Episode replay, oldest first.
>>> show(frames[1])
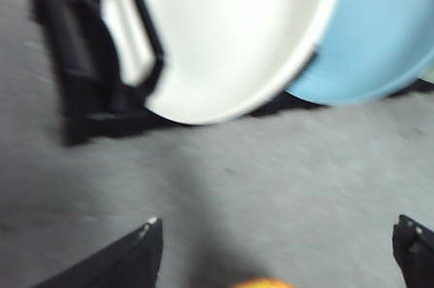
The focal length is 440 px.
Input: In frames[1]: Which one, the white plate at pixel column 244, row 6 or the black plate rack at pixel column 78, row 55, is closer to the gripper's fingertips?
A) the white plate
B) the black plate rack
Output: B) the black plate rack
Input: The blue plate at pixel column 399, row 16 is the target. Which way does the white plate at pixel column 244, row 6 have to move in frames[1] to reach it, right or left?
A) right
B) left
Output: A) right
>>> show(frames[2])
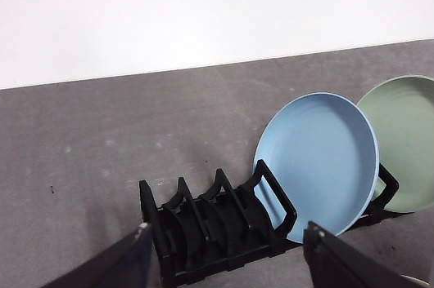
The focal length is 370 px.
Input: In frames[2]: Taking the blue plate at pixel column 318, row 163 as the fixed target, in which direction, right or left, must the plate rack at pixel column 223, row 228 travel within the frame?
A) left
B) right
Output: B) right
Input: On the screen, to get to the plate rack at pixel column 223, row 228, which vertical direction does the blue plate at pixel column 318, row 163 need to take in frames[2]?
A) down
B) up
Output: A) down
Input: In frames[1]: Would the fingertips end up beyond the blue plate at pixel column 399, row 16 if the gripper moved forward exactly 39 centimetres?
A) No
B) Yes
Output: B) Yes
